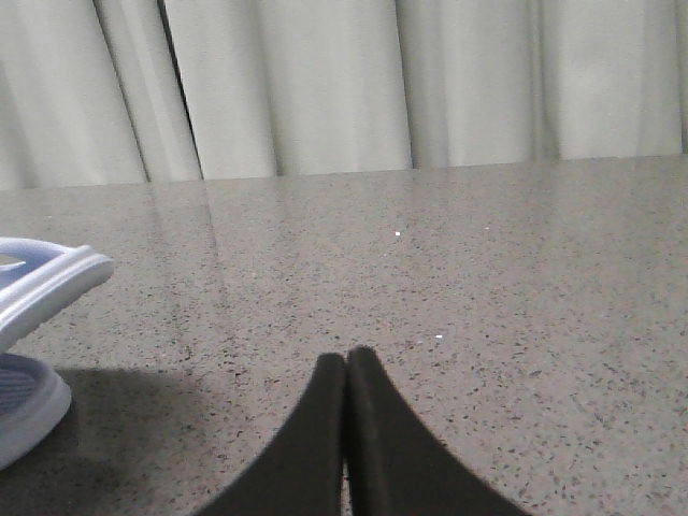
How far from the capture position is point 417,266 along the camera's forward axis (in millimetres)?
378

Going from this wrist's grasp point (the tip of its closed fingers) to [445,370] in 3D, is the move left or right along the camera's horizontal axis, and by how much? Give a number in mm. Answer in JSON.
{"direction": "right", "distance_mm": 48}

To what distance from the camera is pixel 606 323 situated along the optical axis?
29.0 centimetres

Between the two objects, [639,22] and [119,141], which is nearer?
[639,22]

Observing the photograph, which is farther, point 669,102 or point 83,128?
point 83,128

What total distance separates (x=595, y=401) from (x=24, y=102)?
0.74 metres

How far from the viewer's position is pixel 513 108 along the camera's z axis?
1.926 ft

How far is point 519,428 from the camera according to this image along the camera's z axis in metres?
0.22

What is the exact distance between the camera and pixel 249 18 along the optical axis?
0.60 meters

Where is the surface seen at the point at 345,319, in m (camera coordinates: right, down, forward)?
(-0.001, 0.044, 0.317)

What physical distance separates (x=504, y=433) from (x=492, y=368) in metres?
0.04

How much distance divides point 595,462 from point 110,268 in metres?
0.20

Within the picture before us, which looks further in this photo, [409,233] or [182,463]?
[409,233]

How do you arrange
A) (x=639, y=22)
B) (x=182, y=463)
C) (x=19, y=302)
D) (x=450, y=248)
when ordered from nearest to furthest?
(x=19, y=302) → (x=182, y=463) → (x=450, y=248) → (x=639, y=22)

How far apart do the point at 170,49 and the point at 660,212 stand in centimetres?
53.6

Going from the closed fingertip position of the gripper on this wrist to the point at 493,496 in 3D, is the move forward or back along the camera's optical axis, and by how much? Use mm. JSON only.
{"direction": "back", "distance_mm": 54}

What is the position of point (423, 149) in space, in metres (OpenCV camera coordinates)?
(0.090, -0.117, 0.633)

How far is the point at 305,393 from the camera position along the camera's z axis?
0.09 meters

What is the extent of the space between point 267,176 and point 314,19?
188 mm

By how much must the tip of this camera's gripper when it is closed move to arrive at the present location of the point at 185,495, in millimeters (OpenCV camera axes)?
(-64, 65, 91)

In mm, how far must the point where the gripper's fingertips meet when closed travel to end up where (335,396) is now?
27

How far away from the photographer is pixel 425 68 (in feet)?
1.97

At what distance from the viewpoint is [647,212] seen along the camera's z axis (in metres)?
0.43

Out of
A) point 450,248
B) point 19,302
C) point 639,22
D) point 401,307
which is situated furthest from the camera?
point 639,22

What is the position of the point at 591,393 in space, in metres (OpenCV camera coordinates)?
(0.110, 0.066, 0.239)

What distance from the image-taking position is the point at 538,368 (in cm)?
26.0

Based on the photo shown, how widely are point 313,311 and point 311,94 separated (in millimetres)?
375
